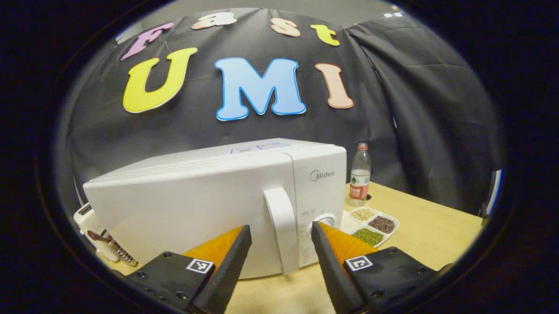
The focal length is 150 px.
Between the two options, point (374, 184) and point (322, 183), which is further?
point (374, 184)

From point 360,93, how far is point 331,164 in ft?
2.69

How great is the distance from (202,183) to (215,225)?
0.194 feet

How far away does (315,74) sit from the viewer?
63.3 cm

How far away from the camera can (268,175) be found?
0.489 feet

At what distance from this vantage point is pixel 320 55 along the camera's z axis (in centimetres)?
65.2

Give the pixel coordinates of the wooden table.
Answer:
[427, 226]

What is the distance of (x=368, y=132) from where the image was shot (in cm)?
72.4

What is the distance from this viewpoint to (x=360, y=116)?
2.341 feet

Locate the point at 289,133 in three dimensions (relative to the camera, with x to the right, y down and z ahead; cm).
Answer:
(4.2, -10.9, 59.5)

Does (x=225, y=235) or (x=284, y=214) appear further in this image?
(x=284, y=214)

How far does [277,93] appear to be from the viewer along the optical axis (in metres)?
0.57

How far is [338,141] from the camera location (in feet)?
2.18

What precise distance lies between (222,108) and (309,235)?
0.52 metres

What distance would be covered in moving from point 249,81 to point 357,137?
1.958 ft

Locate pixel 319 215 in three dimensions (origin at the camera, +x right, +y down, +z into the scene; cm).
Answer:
(5.5, 9.1, 18.5)

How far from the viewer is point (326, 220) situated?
186 mm

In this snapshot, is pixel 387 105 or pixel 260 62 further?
pixel 387 105
